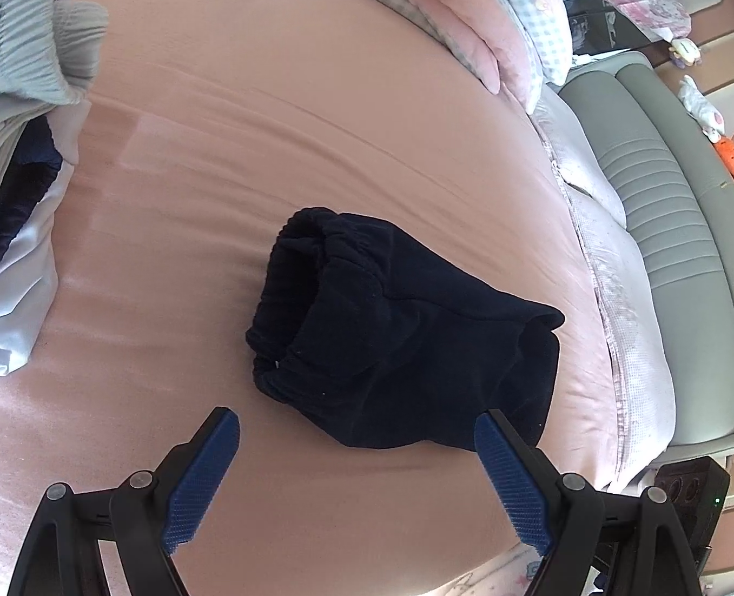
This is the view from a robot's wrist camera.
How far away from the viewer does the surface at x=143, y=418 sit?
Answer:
15.4 centimetres
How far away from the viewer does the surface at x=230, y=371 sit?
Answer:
19.4 centimetres
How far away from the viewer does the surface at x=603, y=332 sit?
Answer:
53.4 centimetres
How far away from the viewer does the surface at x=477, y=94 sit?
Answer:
57.3 centimetres
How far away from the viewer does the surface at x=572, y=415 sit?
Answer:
37.5 centimetres
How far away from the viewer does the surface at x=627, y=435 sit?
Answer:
44.2 centimetres
